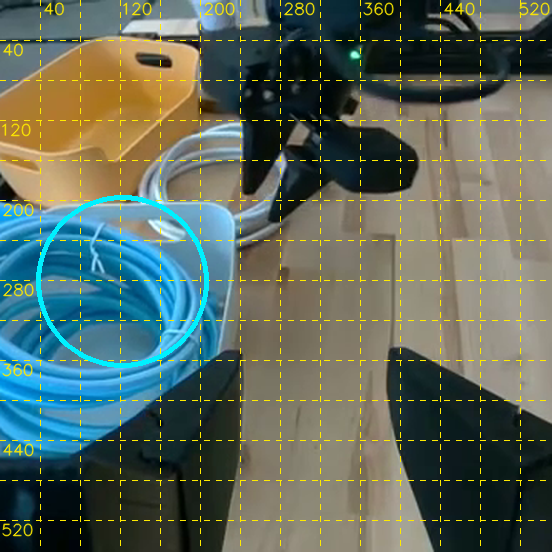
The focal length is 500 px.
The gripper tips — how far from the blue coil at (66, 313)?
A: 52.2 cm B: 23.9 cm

B

